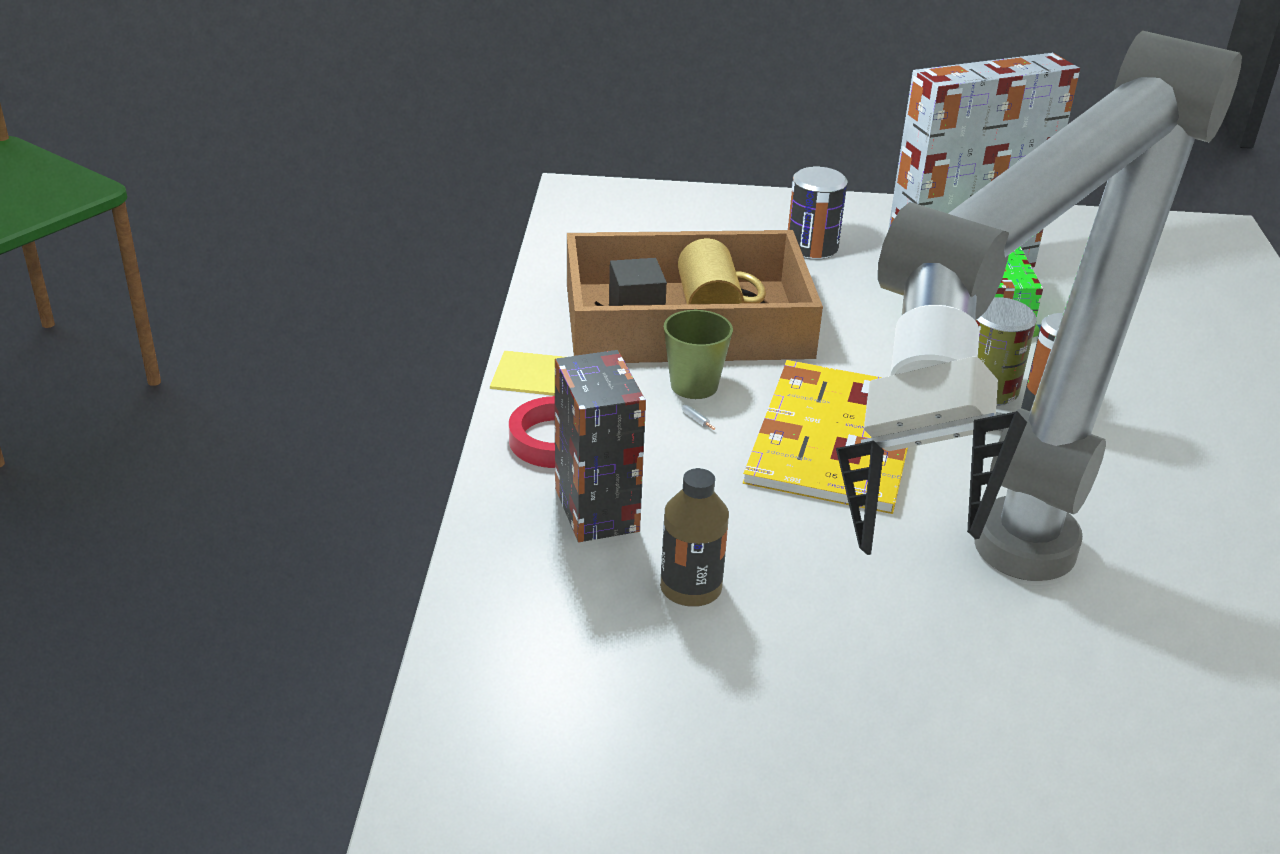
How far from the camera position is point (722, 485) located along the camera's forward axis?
58.57 inches

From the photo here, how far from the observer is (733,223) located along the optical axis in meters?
1.995

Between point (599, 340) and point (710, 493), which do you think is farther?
point (599, 340)

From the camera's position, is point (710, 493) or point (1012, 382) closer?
point (710, 493)

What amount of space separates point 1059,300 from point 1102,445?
22.06 inches

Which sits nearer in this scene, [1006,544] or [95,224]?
[1006,544]

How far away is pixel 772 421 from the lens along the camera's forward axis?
5.134 feet

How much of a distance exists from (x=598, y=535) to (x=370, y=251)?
7.463 ft

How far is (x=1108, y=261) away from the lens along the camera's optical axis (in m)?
1.257

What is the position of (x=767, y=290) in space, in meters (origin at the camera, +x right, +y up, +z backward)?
(0.170, 0.182, -1.832)

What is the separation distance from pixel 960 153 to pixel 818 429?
17.87 inches

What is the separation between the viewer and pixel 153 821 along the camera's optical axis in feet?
6.730

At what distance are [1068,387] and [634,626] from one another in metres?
0.469

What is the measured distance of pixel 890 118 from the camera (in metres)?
4.340

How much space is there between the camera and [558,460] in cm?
143.3

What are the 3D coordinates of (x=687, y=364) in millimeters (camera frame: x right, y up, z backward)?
(55, 72, -1586)

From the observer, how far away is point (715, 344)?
1.568 m
